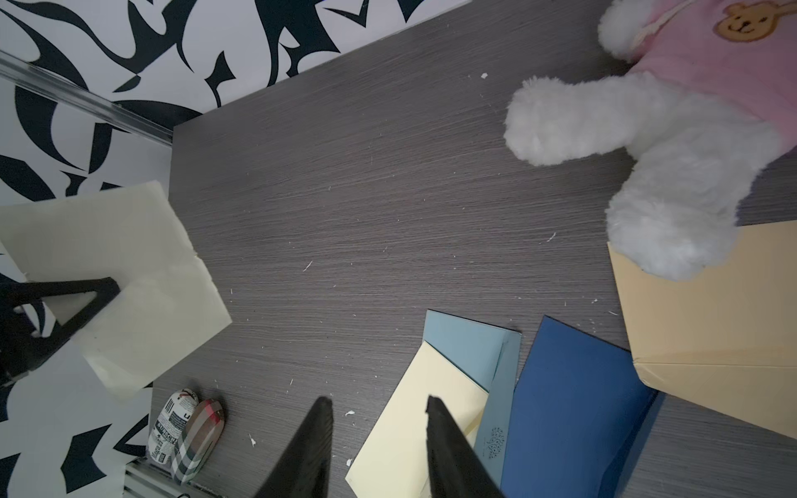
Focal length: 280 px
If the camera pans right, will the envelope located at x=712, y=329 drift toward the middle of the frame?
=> yes
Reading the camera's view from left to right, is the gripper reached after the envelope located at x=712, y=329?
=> no
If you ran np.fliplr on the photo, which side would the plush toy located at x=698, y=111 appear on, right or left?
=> left
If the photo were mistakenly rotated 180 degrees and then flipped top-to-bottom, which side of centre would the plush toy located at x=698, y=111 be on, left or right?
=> left
